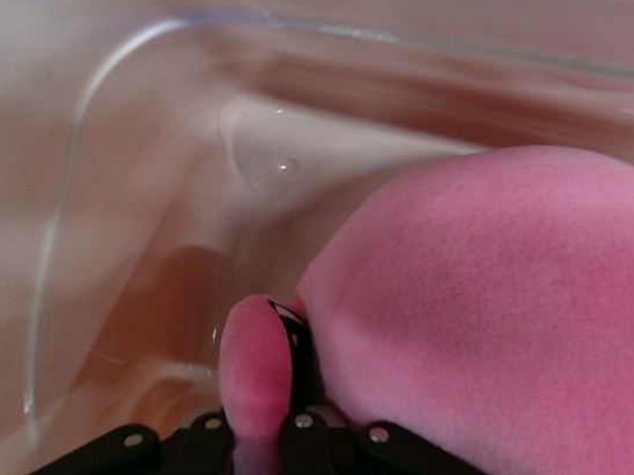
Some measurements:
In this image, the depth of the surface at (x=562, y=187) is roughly 5.9 in.
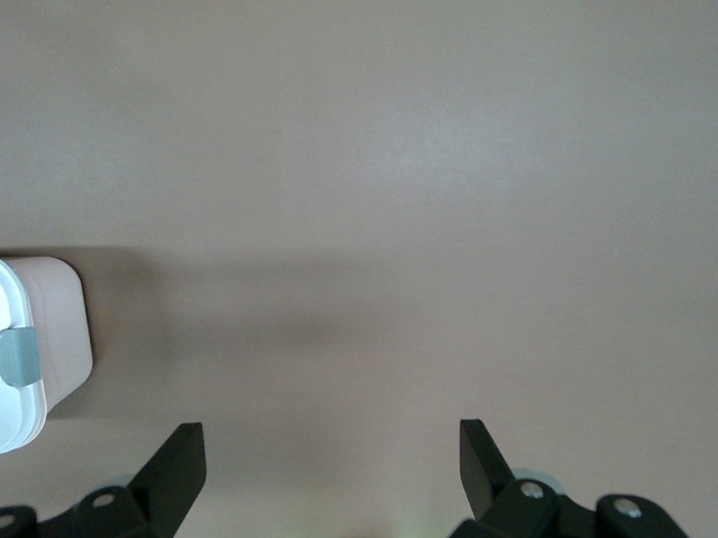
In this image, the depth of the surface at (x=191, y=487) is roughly 5.8 in.
